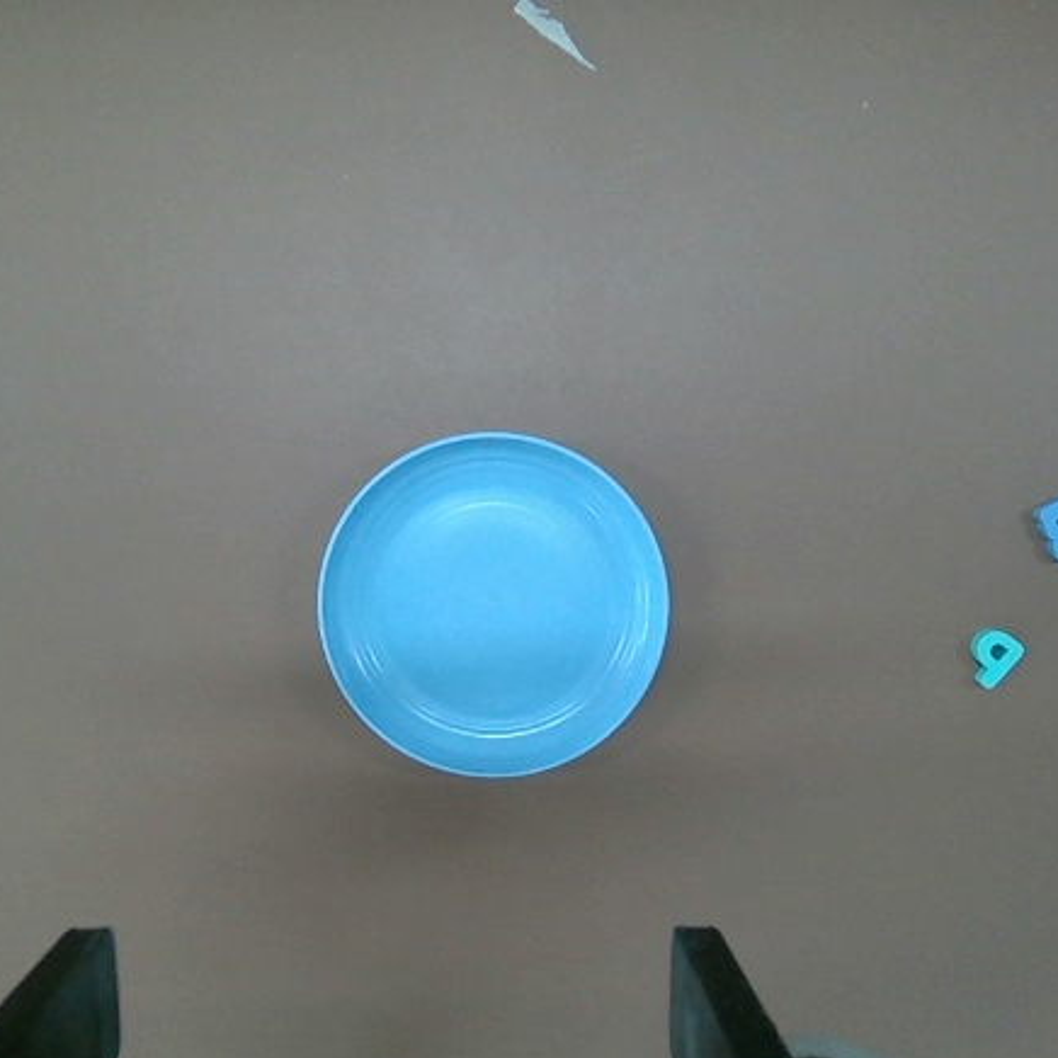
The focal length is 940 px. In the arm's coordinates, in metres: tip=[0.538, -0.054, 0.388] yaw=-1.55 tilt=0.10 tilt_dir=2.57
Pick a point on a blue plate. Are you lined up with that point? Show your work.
Blue plate: at (493, 593)
Spot straight below the gripper: (477, 583)
Gap right in the picture ≈ 0.010 m
Gap up in the picture ≈ -0.005 m
Picture right, in the arm's axes = (cos(yaw), sin(yaw)) = (cos(-1.55), sin(-1.55)) = (0.021, -1.000)
Picture up, in the arm's axes = (-sin(yaw), cos(yaw)) = (1.000, 0.021)
Move = gap right × picture right + gap up × picture up = 0.010 × (0.021, -1.000) + (-0.005) × (1.000, 0.021) = (-0.005, -0.010) m
New position = tip + move = (0.538, -0.054) + (-0.005, -0.010) = (0.533, -0.064) m
Distance to move = √((-0.005)² + (-0.010)²) = 0.011 m
Lined up (within 0.02 m)? 0.011 < 0.02, so yes
